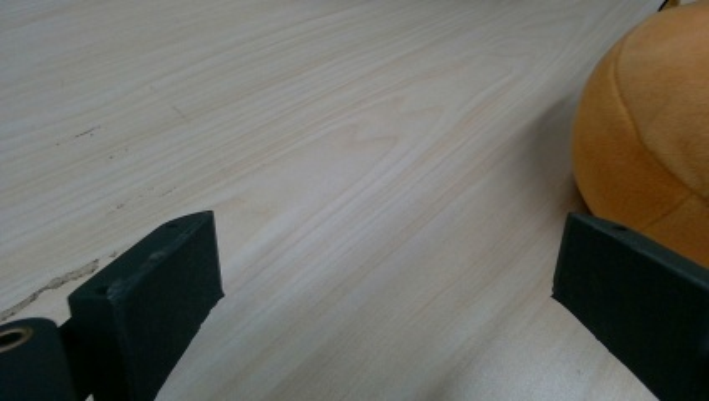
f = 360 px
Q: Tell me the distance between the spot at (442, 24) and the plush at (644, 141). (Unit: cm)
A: 21.2
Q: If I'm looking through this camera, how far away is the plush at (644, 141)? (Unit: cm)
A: 11.1
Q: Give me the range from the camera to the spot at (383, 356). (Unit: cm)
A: 12.9
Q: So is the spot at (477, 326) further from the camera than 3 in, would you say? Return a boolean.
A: true
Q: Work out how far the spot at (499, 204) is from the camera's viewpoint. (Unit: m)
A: 0.174
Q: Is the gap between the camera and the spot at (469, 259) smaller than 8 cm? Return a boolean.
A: false
